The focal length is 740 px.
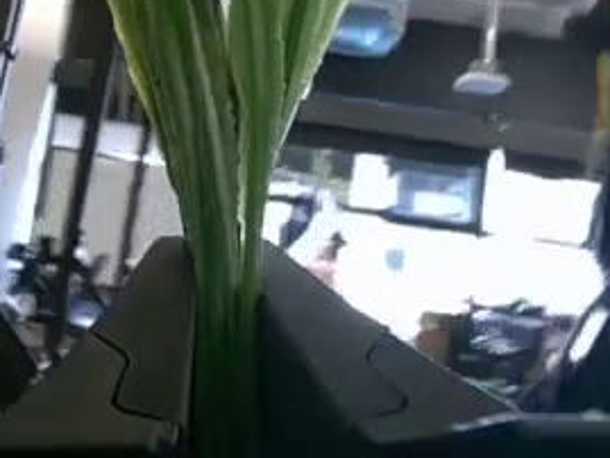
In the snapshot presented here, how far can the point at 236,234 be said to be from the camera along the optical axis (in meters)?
0.09

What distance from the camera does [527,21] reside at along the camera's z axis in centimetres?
428.1

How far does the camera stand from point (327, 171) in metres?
4.39

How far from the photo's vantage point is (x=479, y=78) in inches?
162.09

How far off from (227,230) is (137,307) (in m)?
0.02

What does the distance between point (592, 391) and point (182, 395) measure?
52.3cm

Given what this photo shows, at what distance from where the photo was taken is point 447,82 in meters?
4.42

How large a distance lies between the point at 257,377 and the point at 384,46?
448.4 centimetres

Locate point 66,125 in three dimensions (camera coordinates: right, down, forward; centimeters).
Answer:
(-135.8, -58.5, 403.9)

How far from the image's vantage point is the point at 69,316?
148.3 cm

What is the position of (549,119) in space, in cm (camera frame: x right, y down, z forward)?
(133.3, -62.7, 440.8)

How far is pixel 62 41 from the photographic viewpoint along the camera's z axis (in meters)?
4.06

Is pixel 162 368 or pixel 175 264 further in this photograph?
pixel 175 264

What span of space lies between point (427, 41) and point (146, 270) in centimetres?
455.5

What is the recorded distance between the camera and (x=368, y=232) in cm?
433.2

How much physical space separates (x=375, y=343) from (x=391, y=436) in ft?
0.06

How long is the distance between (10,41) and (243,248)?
0.886 feet

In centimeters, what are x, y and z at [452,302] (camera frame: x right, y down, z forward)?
(76.3, 38.4, 426.8)

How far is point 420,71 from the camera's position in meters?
4.43
